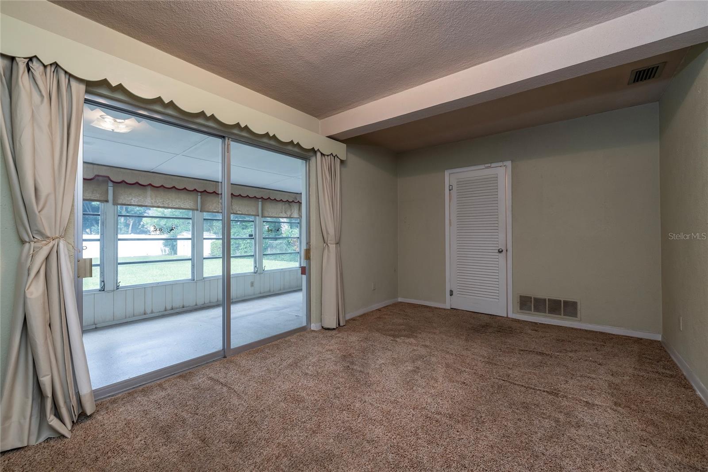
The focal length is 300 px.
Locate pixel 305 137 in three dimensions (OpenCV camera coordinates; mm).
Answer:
(-547, -1127, 3422)

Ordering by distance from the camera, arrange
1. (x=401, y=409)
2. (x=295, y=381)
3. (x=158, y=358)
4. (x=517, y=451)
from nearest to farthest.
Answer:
(x=517, y=451) → (x=401, y=409) → (x=295, y=381) → (x=158, y=358)

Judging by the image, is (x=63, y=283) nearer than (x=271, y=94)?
Yes

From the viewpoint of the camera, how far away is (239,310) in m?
3.77

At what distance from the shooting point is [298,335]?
3479mm

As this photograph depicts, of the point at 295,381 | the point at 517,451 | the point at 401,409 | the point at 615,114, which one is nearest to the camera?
the point at 517,451

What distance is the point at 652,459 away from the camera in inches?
60.2

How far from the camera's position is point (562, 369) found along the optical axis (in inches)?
100

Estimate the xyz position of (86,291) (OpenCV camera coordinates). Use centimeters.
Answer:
(-204, 42, 229)

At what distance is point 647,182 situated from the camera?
331 centimetres

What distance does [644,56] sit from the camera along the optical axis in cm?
210

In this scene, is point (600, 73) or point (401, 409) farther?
point (600, 73)

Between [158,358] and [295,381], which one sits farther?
[158,358]

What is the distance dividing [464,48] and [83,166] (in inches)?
116

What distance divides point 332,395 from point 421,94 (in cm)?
275

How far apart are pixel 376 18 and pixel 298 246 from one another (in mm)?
2610

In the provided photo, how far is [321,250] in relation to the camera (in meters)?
3.84

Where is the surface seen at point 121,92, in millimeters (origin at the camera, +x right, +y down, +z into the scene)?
(-1667, -1027, 2148)

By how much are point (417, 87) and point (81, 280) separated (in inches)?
125

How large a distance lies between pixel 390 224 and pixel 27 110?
4.19 metres

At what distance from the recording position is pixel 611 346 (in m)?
3.05

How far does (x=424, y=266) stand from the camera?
4.91 m

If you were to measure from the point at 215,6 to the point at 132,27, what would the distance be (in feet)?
2.30
